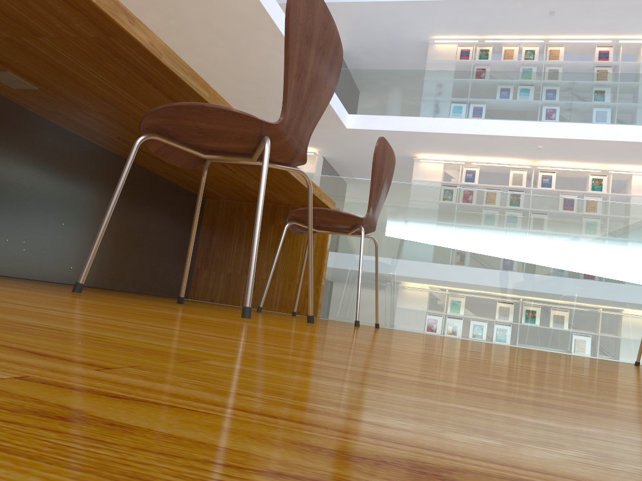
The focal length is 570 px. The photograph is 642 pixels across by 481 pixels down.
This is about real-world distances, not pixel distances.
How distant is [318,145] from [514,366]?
895 centimetres

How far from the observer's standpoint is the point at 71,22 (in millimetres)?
1205

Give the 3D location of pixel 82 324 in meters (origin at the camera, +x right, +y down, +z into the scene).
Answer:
(-0.15, 0.05, 0.35)

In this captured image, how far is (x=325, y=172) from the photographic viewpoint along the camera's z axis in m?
10.3

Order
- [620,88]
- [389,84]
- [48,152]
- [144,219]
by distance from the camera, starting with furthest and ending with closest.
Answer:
1. [389,84]
2. [620,88]
3. [144,219]
4. [48,152]

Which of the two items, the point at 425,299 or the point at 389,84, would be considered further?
the point at 389,84

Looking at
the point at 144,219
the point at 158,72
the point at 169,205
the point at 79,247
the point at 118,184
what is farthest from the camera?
the point at 169,205

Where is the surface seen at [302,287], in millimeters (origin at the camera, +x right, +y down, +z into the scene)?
(-97, 241, 2908)

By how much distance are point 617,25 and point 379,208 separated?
794cm

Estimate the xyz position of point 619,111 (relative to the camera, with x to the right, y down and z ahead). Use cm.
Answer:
(394, -170, 751)

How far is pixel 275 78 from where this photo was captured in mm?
7184

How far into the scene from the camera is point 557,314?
109 inches

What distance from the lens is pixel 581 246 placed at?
2794mm

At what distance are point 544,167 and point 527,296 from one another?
6430 mm

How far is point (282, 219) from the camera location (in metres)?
3.00

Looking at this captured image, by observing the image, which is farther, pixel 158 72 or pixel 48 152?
pixel 48 152

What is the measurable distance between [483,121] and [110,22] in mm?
7282

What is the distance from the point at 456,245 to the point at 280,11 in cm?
417

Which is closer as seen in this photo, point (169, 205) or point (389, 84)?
point (169, 205)

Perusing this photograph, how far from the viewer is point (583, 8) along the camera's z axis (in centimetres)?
800

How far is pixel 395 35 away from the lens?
31.2ft

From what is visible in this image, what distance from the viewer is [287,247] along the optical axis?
2.96 meters

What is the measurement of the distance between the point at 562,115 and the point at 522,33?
1956 millimetres
